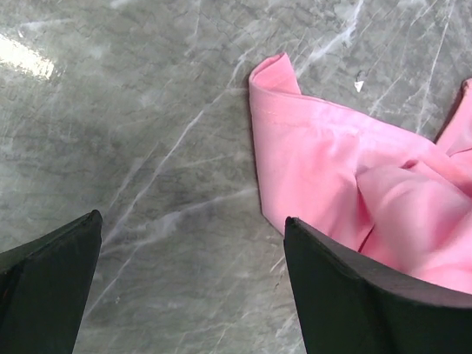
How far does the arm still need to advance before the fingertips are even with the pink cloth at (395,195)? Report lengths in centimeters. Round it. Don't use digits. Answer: Seven centimetres.
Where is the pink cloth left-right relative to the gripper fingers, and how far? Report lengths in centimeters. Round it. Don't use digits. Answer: Right by fourteen centimetres.
